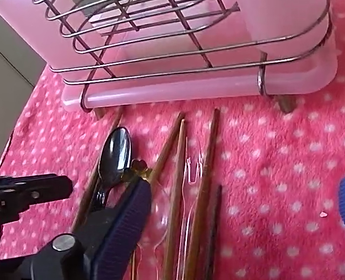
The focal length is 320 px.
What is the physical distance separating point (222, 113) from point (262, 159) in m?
0.057

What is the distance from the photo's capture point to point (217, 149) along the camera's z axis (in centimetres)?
23.5

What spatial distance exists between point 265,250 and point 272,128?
88mm

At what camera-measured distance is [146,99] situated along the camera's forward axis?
0.256 meters

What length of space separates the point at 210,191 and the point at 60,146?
0.611ft

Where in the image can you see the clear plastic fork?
(187,219)

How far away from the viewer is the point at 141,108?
0.299m

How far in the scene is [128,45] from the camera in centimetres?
29.7

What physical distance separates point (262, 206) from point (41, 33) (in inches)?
8.93

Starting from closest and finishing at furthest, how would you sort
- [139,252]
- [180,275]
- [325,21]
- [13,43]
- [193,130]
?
[325,21]
[180,275]
[139,252]
[193,130]
[13,43]

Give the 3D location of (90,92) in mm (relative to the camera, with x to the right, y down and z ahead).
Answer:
(-79, -42, 291)

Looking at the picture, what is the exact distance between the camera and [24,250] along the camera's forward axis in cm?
28.4

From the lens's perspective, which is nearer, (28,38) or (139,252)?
(139,252)

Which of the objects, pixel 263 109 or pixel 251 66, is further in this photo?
pixel 263 109

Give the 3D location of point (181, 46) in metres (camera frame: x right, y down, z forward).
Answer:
(0.006, -0.078, 0.257)

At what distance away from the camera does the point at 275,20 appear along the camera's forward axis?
0.546 feet

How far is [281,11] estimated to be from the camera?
160mm

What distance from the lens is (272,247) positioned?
18.0 cm
